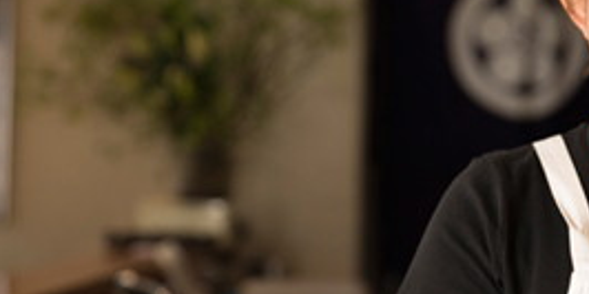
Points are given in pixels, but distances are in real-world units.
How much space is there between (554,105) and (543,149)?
16.8 ft

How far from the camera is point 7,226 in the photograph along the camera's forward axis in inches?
243

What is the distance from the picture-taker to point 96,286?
3096 millimetres

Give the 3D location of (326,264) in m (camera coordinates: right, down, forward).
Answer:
(0.16, 0.59, 6.17)

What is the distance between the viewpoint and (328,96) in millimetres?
6169

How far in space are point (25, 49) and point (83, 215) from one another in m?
0.85

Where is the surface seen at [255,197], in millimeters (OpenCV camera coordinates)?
(-191, 255, 6198)

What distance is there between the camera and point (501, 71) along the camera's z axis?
20.5 ft

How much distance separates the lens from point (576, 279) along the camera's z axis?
109cm

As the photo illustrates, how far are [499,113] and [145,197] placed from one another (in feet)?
6.00

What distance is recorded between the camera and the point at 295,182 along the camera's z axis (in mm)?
6183

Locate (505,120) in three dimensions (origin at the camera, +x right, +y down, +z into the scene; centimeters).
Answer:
(108, -14, 626)

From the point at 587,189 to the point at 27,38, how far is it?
525 cm

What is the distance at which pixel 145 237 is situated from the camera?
494 cm

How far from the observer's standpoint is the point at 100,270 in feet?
10.9

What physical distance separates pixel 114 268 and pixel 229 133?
2.14m

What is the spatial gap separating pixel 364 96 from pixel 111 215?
4.52 feet

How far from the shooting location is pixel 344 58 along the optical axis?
617 centimetres
